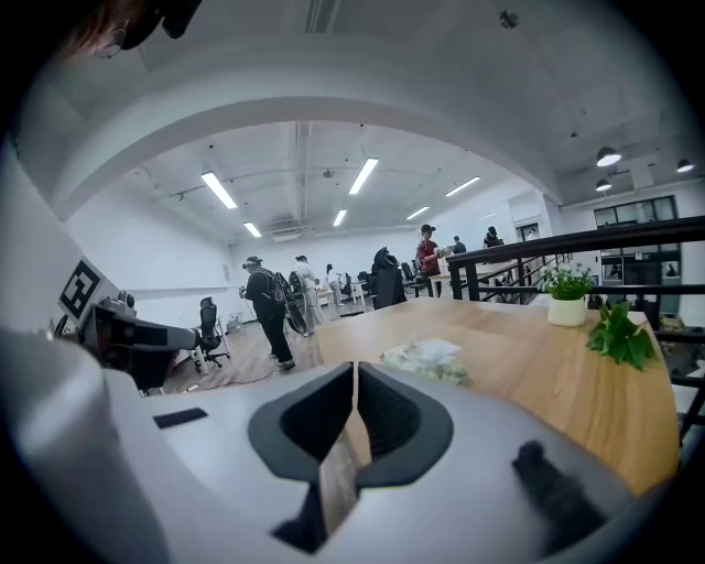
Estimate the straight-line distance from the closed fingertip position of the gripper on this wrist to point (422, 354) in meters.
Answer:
0.276

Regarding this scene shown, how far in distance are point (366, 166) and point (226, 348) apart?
431.4cm

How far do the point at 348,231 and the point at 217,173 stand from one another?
13.681ft

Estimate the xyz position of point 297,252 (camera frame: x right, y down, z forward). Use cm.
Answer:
(-198.4, -97.7, 543.5)

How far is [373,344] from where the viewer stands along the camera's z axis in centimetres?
57.4

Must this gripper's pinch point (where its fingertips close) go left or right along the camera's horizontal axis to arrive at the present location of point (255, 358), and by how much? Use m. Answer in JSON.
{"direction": "left", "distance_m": 1.716}

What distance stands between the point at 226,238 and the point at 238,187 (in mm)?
2766

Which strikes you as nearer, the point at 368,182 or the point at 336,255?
the point at 368,182

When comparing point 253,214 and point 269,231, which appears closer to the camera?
point 253,214

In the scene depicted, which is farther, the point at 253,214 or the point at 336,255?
the point at 336,255

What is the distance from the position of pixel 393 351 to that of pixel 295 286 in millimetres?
2856

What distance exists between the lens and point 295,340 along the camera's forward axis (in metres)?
3.018

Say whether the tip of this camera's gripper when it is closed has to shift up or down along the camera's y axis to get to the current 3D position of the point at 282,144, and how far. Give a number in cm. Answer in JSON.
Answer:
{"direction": "up", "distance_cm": 234.4}

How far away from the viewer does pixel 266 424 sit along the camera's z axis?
40 millimetres

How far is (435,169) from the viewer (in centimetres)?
360.1

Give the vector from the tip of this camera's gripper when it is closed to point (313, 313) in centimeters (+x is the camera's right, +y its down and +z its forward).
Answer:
(-82.8, 57.1, 304.1)

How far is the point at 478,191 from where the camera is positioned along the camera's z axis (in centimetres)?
410.5

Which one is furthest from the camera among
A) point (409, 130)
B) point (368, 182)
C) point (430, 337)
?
point (368, 182)

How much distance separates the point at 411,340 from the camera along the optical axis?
0.537 meters

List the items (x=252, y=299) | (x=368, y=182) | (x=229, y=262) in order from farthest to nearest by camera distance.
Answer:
(x=229, y=262) → (x=368, y=182) → (x=252, y=299)

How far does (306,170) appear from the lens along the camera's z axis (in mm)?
3007

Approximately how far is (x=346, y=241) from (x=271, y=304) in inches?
162.67

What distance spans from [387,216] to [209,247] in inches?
232.57

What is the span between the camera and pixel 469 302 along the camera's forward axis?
77.9cm

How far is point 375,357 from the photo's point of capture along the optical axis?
0.475 meters

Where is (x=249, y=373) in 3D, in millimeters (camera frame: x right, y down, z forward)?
(-1498, 1301, 1920)

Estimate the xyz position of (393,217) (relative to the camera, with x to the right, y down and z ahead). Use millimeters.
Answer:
(1387, -2363, 5832)
